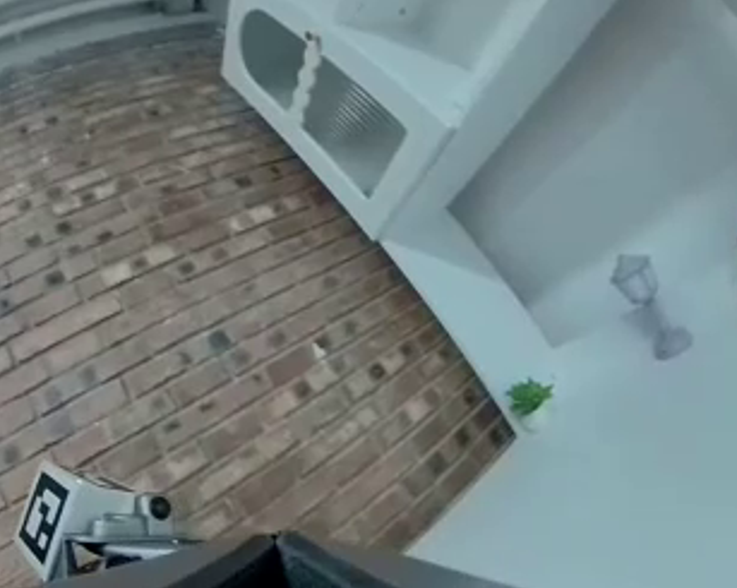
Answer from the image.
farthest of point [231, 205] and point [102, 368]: Point [231, 205].
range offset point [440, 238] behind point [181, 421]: 30.7 cm.
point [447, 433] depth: 79.8 cm.
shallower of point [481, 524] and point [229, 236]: Point [481, 524].
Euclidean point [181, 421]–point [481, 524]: 53.5 cm.
